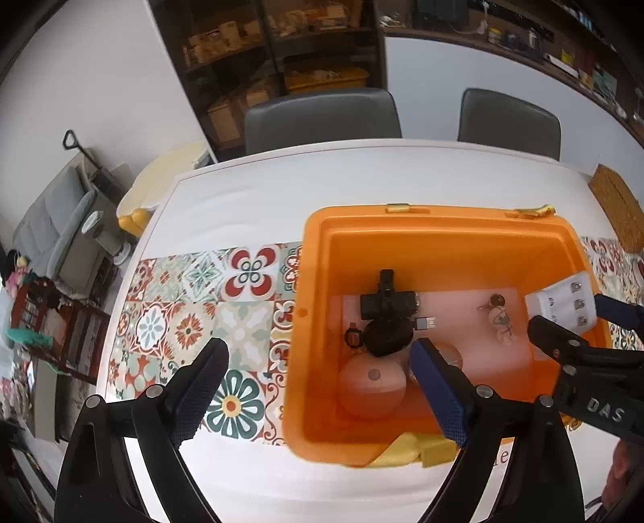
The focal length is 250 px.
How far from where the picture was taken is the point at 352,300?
1.003ft

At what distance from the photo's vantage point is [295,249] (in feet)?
1.25

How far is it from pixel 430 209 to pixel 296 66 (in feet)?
4.19

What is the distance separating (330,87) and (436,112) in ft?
1.51

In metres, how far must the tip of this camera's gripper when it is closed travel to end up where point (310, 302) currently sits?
0.04

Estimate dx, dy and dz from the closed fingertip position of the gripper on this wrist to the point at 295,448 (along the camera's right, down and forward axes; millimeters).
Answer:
(-14, 70, -10)

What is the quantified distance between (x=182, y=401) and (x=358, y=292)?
25.4cm

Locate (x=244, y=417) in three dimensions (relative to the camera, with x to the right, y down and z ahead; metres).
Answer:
(-0.094, 0.179, 0.261)

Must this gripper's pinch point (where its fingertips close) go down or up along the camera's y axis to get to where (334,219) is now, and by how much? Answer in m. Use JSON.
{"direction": "up", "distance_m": 0.081}

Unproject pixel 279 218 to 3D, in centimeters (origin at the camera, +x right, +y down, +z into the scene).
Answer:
(-7.0, -9.6, 42.1)

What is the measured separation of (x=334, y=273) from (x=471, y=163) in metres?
0.45

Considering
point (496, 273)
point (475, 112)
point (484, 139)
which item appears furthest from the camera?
point (484, 139)

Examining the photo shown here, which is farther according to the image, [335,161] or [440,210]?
[335,161]

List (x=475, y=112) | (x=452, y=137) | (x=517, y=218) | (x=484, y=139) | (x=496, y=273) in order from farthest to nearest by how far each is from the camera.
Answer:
(x=452, y=137) → (x=484, y=139) → (x=475, y=112) → (x=496, y=273) → (x=517, y=218)

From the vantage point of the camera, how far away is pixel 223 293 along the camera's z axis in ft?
1.18

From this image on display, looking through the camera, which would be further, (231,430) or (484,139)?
(484,139)

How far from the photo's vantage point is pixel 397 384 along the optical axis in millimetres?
220

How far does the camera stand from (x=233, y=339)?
0.32 m

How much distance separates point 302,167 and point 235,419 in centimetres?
47.4

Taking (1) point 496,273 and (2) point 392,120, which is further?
(2) point 392,120

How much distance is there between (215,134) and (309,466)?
133.2cm

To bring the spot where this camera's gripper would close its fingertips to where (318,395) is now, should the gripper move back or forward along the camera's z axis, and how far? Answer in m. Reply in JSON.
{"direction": "forward", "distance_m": 0.019}

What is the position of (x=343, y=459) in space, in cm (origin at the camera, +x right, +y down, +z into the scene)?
(1.4, 10.7, 11.3)

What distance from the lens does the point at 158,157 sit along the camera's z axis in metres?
1.31

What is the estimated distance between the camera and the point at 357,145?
0.50 metres

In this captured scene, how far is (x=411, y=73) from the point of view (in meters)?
0.65

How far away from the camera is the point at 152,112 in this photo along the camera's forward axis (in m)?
1.03
